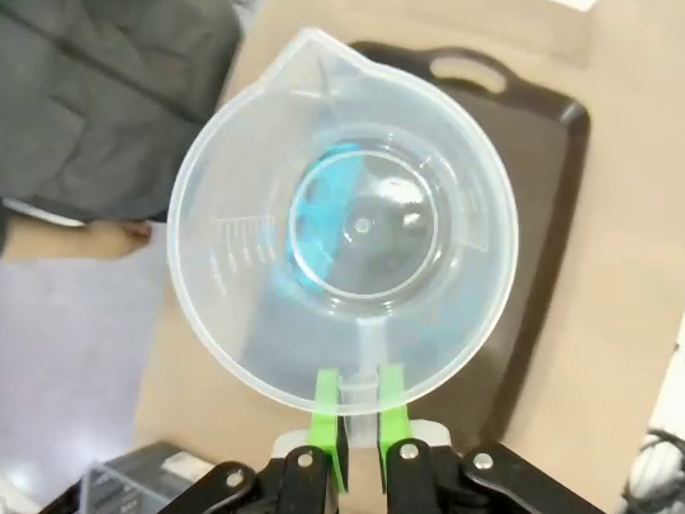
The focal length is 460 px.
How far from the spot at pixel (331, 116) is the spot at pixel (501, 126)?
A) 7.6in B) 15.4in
B
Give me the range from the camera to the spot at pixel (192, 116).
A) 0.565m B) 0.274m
A
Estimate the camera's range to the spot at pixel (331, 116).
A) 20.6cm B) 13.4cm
B
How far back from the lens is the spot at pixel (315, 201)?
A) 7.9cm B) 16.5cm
B
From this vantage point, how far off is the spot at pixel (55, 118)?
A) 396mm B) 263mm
A
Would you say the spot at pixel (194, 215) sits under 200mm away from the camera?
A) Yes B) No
A
